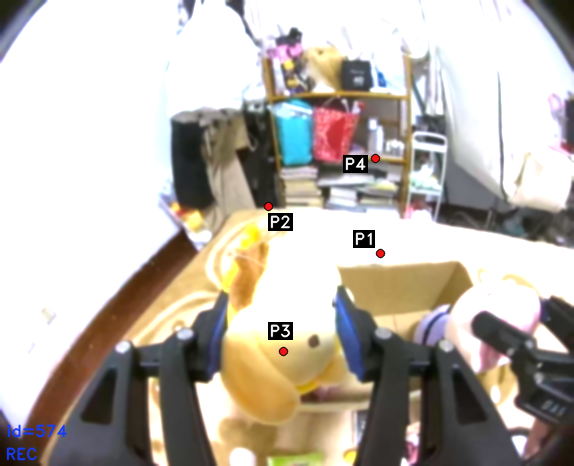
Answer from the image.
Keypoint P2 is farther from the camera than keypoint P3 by 1187 mm.
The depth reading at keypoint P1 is 417 mm.
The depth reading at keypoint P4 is 985 mm.
